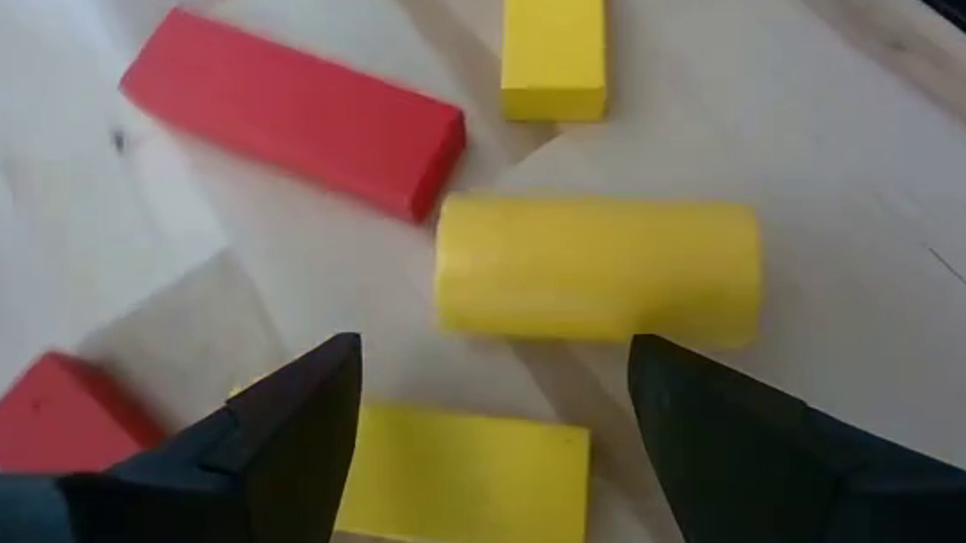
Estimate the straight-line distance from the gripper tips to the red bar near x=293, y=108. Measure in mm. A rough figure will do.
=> About 82 mm straight-line.
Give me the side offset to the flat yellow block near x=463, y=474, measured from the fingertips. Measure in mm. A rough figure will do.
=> 7 mm left to line up with the flat yellow block near x=463, y=474.
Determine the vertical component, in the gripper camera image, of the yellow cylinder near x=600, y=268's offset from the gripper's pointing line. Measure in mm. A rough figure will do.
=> That's 17 mm up, gripper frame.
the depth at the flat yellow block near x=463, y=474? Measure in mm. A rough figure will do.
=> Looks like 112 mm.
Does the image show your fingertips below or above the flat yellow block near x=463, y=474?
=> In the image, the fingertips are above the flat yellow block near x=463, y=474.
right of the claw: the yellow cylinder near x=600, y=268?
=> yes
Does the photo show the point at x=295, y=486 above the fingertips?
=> No.
